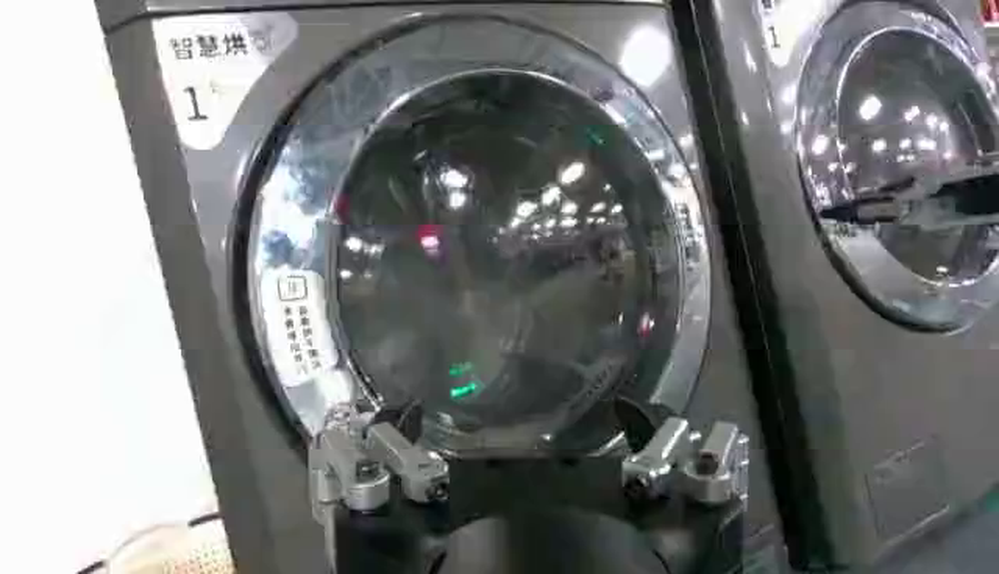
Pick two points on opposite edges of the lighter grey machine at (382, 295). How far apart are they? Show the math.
Physical span ≈ 65.2 cm
Endpoints: (179, 337), (713, 227)
Span in pixels = √((713 − 179)² + (337 − 227)²) = 545 px
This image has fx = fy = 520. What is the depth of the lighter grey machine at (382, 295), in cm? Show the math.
Distance from the camera = focal length × physical span / span in pixels = 520 × 65.2 / 545 = 62.2 cm
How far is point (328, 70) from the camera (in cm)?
53.3
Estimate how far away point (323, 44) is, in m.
0.536
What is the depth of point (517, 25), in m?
0.634
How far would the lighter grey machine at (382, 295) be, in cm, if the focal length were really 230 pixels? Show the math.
Distance from the camera = focal length × physical span / span in pixels = 230 × 65.2 / 545 = 27.5 cm
